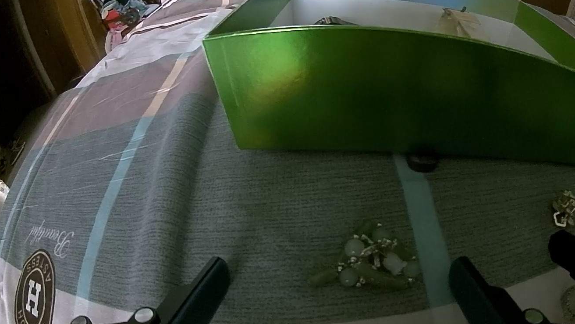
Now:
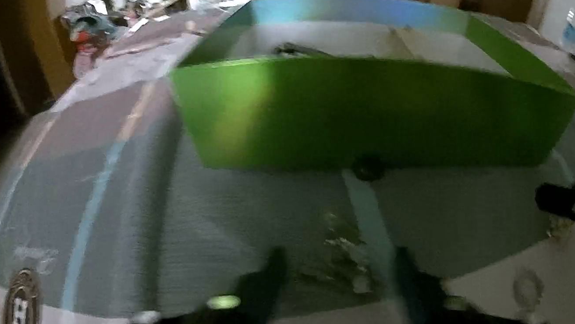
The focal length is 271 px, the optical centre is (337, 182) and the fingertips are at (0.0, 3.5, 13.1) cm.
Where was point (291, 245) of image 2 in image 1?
[331, 239]
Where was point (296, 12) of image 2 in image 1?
out of view
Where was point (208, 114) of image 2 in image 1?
[243, 86]
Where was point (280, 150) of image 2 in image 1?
[321, 130]
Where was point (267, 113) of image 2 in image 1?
[308, 86]
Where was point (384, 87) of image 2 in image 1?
[432, 66]
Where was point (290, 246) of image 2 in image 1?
[331, 240]
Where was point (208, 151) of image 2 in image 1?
[243, 128]
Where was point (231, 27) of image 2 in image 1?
[268, 0]
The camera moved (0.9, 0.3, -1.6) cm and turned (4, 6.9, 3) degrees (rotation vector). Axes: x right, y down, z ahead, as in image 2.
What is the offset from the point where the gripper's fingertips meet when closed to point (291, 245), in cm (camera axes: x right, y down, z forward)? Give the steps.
Same point in image 1: (331, 239)
Lens distortion: small
Corrected for the turn = (331, 239) rotated by (-4, -6.9, -3) degrees = (301, 261)
Parallax in y = 261 − 245 = 16 px
Pixels from centre = 261 − 182 = 79 px
Depth = (focal length × move down − pixels from centre × move ahead) ÷ parallax = (271 × 0.3 − 79 × (-1.6)) ÷ 16 = (81.3 − (-126.4)) ÷ 16 = 207.7 ÷ 16 = 13.0 cm
Right of the camera ≈ -2.3 cm
Down from the camera ≈ 3.1 cm
Offset = (right, down, depth) − fingertips = (-2.3, 3.1, 13.0) − (0.0, 3.5, 13.1) = (-2.3, -0.4, -0.1) cm
Between the fingers? maybe
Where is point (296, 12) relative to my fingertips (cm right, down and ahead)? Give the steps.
Same point in image 1: out of view, so can't triangulate
Depth by eye ≈ 26.3 cm
Right of the camera ≈ -4.7 cm
Down from the camera ≈ -19.5 cm
Offset = (right, down, depth) − fingertips = (-4.7, -19.5, 26.3) − (0.0, 3.5, 13.1) = (-4.7, -23.0, 13.2) cm
Between the fingers? no
